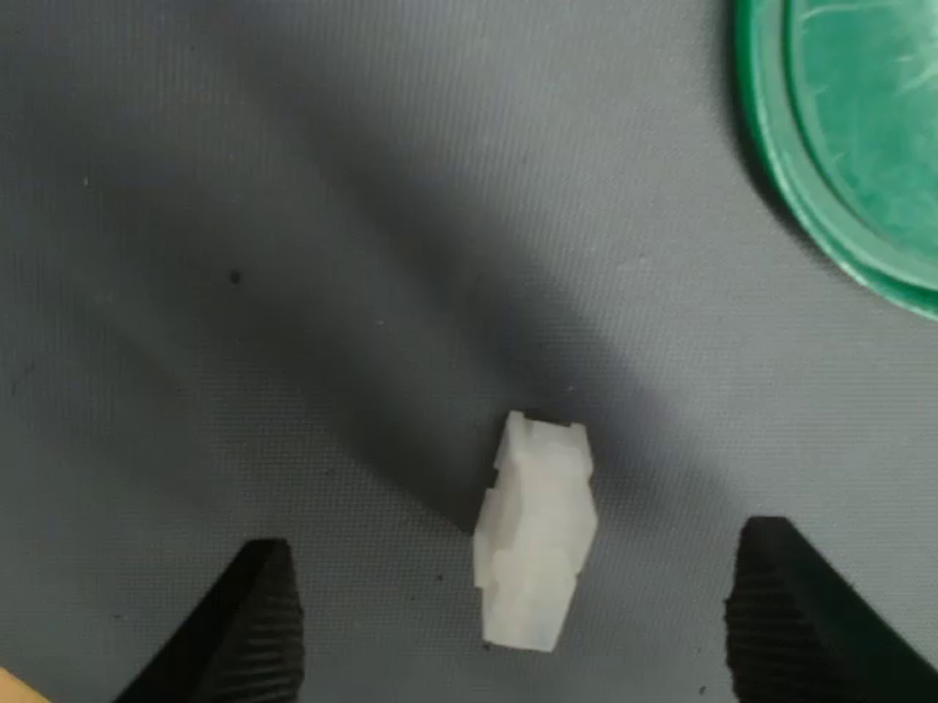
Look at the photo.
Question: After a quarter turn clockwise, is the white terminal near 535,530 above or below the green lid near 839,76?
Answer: above

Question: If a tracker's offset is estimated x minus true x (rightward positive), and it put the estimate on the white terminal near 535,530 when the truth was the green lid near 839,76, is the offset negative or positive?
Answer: negative

